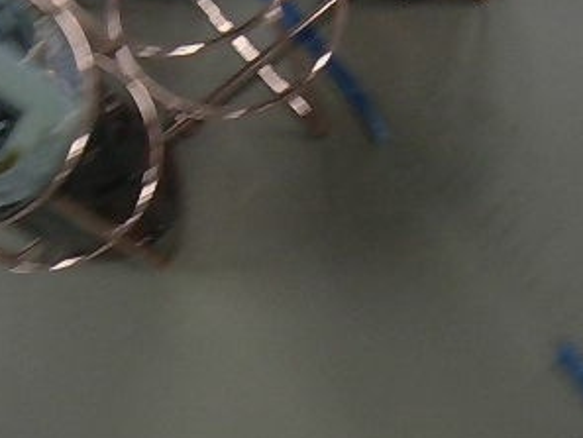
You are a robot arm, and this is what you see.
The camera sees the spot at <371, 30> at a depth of 15 in.
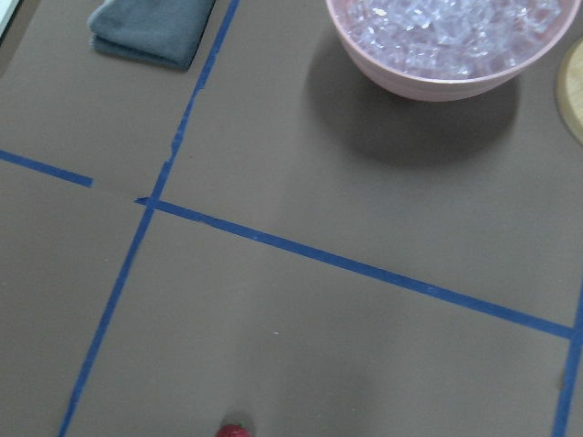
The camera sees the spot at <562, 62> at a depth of 16 in.
